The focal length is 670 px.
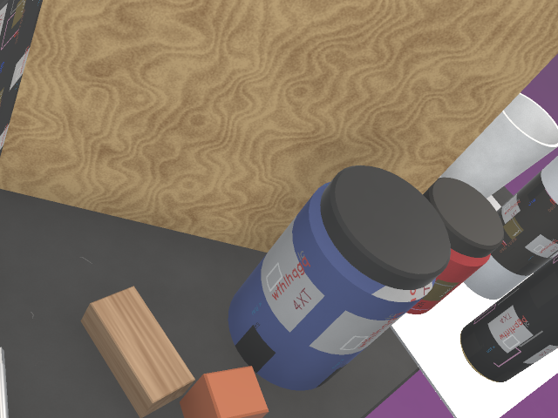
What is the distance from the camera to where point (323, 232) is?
0.37 meters

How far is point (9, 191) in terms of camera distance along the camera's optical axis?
442mm

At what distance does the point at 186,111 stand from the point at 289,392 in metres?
0.20

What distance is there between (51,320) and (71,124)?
0.12 metres

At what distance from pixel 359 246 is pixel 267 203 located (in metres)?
0.13

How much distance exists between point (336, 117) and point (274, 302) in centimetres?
12.0

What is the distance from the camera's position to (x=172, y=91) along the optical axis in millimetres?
390

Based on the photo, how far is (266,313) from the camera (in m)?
0.41

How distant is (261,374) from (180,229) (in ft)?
0.40

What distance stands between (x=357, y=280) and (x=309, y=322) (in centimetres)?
4.7

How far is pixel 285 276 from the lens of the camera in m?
0.40

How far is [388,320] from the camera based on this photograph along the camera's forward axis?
38.9 centimetres

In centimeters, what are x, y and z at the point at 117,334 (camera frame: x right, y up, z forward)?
(-9.4, -7.3, 38.8)

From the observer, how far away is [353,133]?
1.404 feet

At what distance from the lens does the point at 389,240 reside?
1.208 ft

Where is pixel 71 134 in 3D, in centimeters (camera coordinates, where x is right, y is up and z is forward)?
(-12.7, 4.6, 40.7)

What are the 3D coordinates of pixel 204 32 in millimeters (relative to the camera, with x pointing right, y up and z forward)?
(-40, 95, 361)

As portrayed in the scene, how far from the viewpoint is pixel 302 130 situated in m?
0.42
